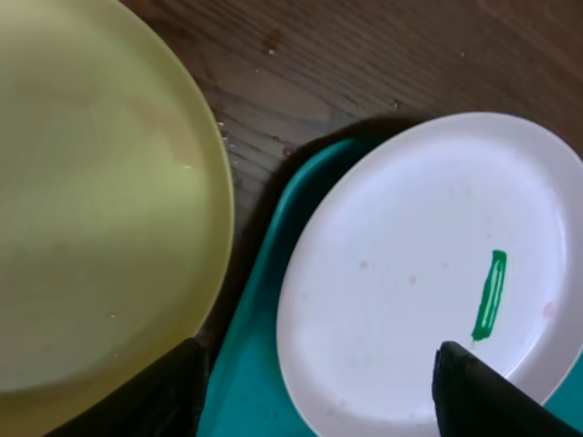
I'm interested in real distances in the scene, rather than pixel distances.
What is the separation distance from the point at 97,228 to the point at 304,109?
10.9 cm

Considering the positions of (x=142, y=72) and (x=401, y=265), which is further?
(x=401, y=265)

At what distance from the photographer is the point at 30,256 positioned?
174mm

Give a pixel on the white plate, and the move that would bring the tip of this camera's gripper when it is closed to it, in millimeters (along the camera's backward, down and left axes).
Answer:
(417, 256), offset (-117, -13, -63)

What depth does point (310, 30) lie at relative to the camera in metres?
0.19

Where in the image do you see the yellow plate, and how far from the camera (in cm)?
(54, 206), 17.3 cm

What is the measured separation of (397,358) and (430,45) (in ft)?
0.57

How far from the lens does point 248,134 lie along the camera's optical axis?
18.9 cm

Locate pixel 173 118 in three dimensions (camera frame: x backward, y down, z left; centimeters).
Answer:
(-18.0, -4.5, 5.2)

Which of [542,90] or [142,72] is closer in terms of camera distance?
[142,72]

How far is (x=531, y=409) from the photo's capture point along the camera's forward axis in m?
0.06

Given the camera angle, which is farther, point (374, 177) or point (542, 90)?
point (542, 90)

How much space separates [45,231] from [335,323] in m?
0.14

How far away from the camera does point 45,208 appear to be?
6.79 inches

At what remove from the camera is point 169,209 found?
18.5 centimetres

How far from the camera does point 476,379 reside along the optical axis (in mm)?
71

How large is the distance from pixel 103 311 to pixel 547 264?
0.24 metres

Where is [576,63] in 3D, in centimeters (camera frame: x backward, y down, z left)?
(-23.3, -9.8, -17.9)

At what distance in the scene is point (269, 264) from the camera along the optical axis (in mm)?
195
